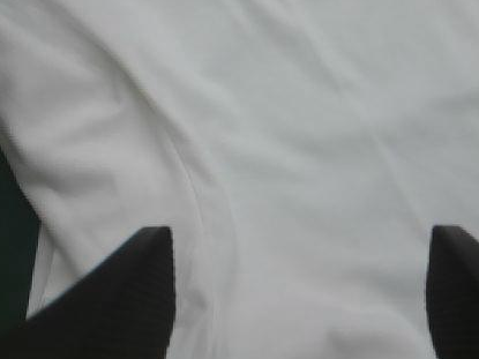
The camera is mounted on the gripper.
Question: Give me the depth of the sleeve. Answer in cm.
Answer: Around 26.6 cm

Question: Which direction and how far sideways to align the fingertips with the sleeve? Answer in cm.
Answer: Left by 9.8 cm

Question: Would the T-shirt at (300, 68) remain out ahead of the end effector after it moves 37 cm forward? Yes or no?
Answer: No

